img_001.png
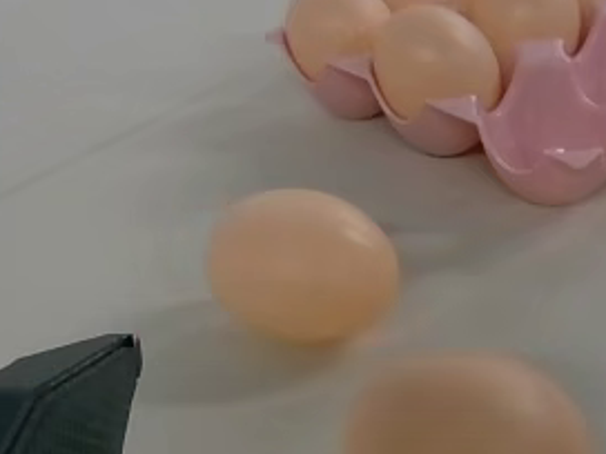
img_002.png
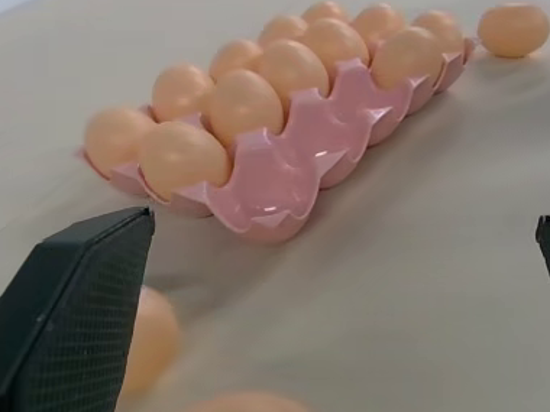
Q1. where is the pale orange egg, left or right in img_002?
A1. left

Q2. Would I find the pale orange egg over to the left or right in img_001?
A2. right

